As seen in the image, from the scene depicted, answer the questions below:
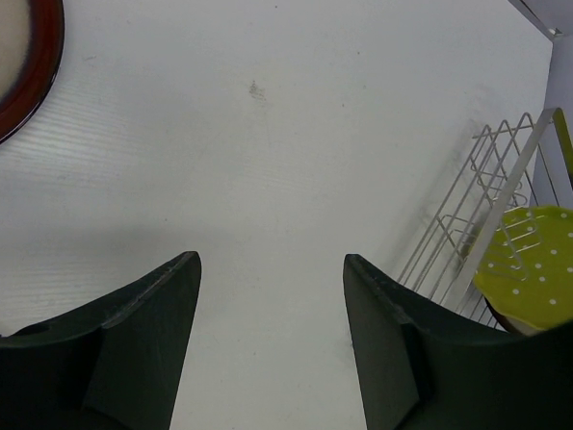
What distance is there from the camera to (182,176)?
303mm

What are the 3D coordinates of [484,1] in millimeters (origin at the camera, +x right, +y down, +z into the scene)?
(285, -307, 536)

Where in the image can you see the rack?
(520, 171)

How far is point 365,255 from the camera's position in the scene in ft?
1.454

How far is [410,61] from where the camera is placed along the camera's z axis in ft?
1.490

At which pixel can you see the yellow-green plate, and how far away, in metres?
(550, 260), 0.518 metres

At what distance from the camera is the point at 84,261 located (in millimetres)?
266

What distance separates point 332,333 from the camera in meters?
0.425

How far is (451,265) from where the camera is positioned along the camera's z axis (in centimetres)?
55.1

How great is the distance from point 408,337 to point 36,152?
0.853ft

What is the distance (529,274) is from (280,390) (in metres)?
0.381

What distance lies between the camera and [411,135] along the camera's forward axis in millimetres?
469

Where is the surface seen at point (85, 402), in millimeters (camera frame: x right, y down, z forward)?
(-36, 33, 66)

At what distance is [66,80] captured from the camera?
24.8 cm

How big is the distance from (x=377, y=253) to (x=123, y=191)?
11.77 inches

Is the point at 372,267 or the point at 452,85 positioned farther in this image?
the point at 452,85

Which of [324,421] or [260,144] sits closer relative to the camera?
[260,144]

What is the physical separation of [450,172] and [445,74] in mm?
133

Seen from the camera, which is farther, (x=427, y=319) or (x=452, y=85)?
(x=452, y=85)
